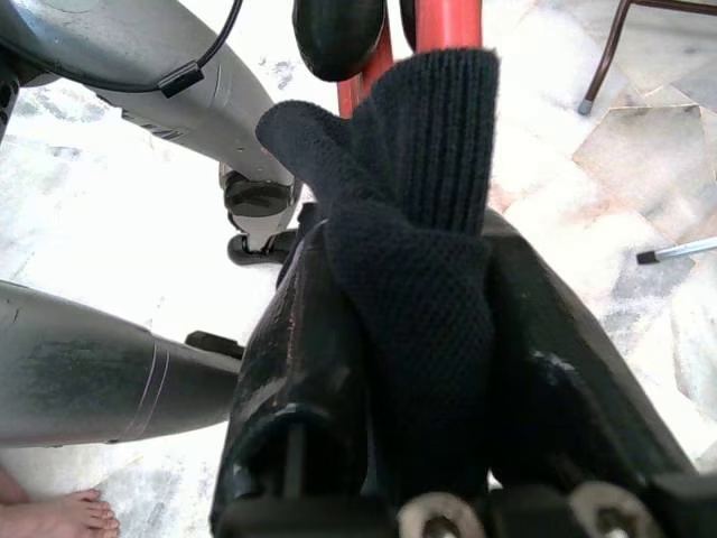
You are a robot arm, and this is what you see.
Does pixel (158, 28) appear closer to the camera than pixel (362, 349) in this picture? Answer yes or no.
no
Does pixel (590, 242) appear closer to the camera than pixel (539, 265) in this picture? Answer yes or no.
no
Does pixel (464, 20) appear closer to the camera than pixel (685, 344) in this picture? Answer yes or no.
yes
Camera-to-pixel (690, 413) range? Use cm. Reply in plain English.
About 80.9cm from the camera.
